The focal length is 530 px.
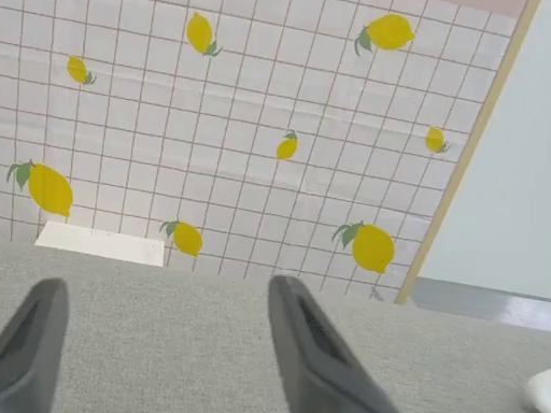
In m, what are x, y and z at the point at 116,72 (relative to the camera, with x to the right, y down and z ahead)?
(-0.253, -0.218, 0.831)

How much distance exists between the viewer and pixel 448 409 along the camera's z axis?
35.5cm

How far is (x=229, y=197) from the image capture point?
3.111 ft

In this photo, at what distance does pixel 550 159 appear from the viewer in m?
1.223

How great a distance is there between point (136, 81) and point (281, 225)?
361mm

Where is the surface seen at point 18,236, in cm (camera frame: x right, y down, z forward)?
(-47.1, 4.9, 90.1)

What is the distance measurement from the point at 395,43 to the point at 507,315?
775mm

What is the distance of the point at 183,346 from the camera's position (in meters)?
0.333

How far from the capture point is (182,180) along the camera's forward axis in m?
0.920

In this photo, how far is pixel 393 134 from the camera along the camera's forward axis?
955mm

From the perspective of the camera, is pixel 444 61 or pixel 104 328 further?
pixel 444 61

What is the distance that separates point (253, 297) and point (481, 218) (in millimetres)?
935

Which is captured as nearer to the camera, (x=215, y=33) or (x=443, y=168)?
(x=215, y=33)

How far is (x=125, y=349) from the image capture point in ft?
1.028

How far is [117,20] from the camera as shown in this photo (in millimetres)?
804

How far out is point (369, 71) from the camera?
0.907 m

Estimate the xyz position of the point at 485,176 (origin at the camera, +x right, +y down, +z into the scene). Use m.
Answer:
(0.417, -0.057, 1.215)

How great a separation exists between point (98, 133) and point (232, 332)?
0.603 metres

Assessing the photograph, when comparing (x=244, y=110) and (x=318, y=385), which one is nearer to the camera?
(x=318, y=385)

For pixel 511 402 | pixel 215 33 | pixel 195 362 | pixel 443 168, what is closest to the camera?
pixel 195 362

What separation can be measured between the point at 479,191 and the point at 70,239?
2.782 ft

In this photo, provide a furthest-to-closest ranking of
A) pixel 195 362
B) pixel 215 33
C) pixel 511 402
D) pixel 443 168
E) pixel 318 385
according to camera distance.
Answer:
pixel 443 168
pixel 215 33
pixel 511 402
pixel 195 362
pixel 318 385

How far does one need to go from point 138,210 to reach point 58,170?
158 millimetres
